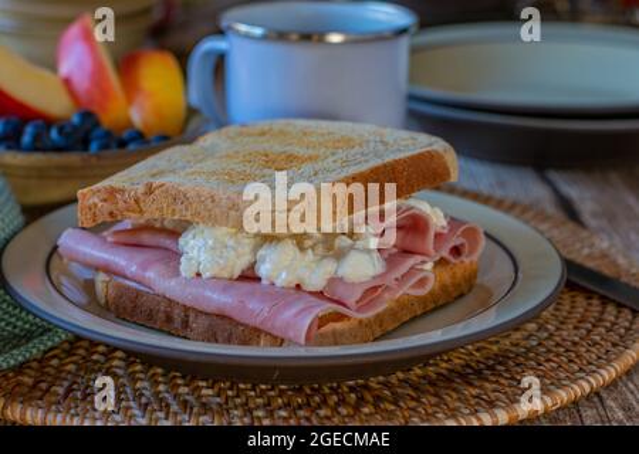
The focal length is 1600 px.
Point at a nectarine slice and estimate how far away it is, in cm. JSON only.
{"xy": [91, 74], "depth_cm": 70.0}
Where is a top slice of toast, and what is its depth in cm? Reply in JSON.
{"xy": [257, 159], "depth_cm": 56.4}
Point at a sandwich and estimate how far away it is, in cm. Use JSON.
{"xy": [276, 273], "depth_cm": 51.4}
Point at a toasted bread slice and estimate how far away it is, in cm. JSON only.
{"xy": [246, 334], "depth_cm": 51.3}
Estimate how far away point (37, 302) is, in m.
0.513
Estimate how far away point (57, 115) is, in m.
0.692
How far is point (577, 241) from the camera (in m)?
0.636
